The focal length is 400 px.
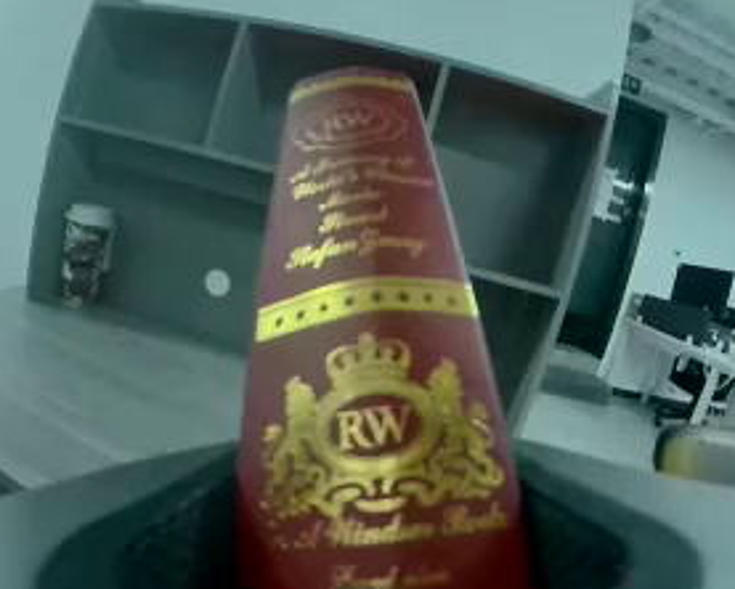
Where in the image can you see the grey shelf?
[157, 112]

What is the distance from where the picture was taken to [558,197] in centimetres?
62.2

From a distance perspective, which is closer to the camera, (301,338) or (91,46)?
(301,338)

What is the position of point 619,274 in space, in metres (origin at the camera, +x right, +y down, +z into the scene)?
(2.459, -0.151, 3.516)

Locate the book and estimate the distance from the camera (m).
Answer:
[370, 362], 0.094 m

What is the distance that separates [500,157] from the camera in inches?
24.85

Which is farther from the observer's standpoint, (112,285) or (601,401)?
(601,401)

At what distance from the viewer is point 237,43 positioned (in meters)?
0.50

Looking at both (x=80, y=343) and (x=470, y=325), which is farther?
(x=80, y=343)

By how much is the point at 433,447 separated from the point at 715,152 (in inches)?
192.73

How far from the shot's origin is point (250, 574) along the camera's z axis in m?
0.09

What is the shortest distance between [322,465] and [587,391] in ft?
9.73

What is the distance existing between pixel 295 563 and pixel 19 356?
2.001 feet

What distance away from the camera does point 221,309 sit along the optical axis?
73.0 cm

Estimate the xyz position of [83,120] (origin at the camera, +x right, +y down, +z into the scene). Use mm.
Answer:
(-473, -276, 545)

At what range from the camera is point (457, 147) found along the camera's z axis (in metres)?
0.63

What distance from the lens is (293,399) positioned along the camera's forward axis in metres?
0.10

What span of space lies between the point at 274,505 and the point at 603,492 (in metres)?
0.07

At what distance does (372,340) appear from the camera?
96 mm
